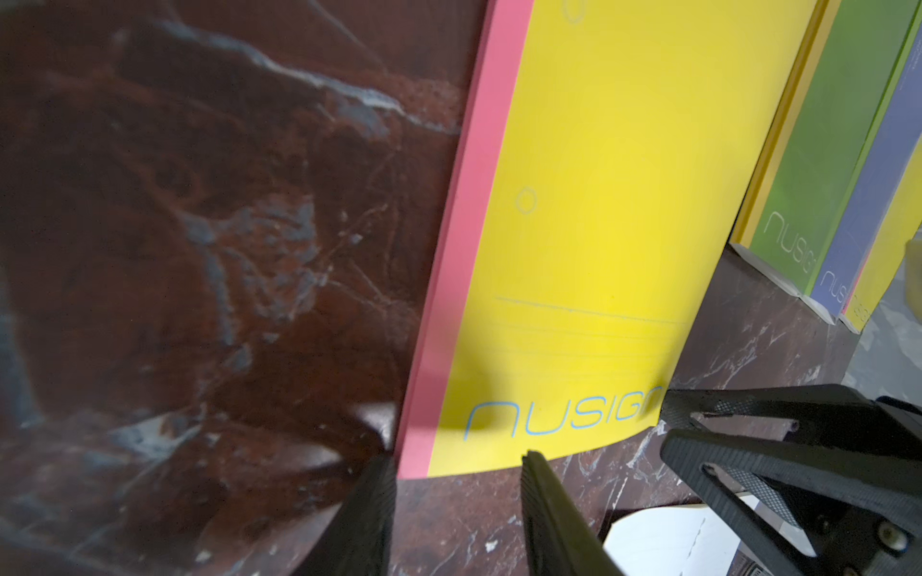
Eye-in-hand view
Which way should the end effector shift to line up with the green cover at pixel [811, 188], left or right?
right

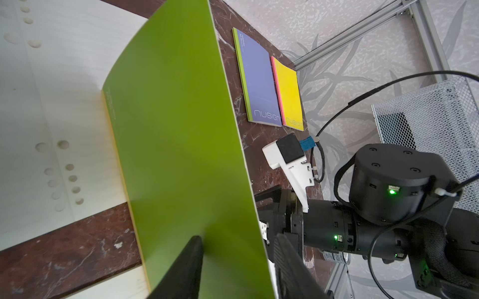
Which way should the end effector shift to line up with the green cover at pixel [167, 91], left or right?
left

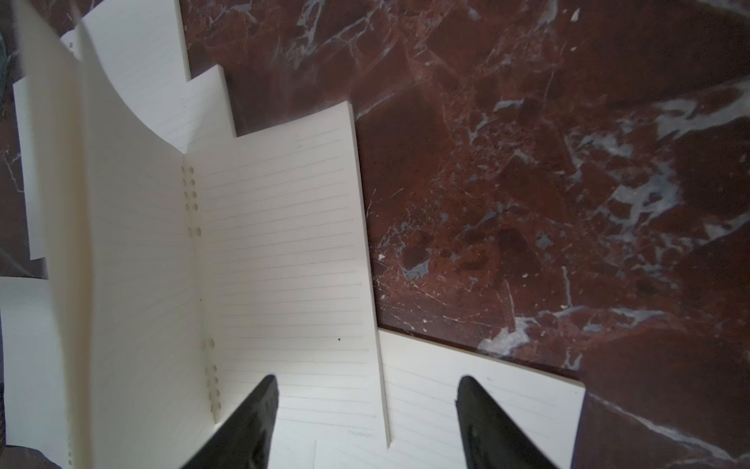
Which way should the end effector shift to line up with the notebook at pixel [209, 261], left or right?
left

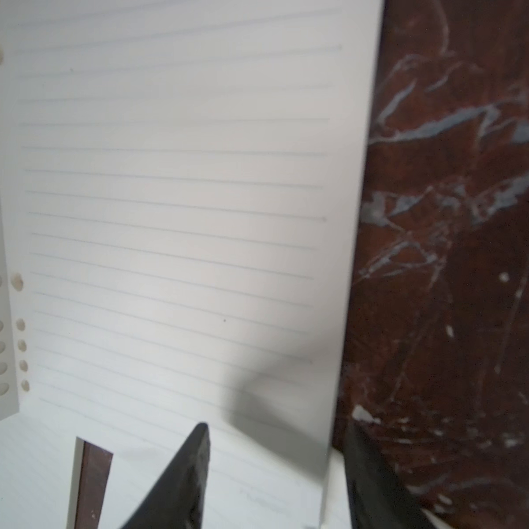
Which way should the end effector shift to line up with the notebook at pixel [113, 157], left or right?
left

